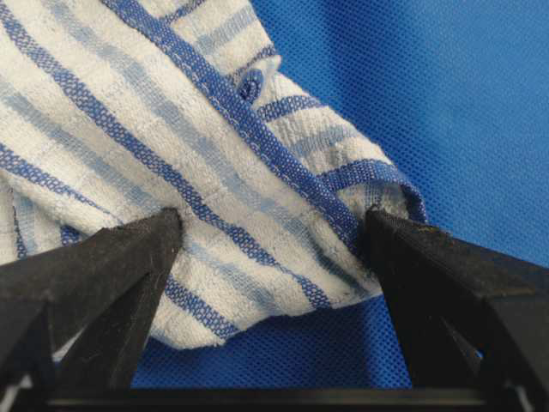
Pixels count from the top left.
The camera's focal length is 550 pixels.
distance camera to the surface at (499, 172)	17.0 cm
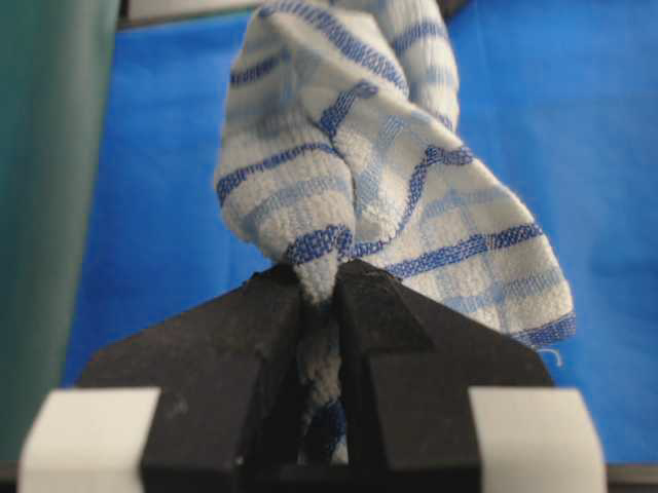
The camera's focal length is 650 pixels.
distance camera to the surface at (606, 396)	51.0 cm
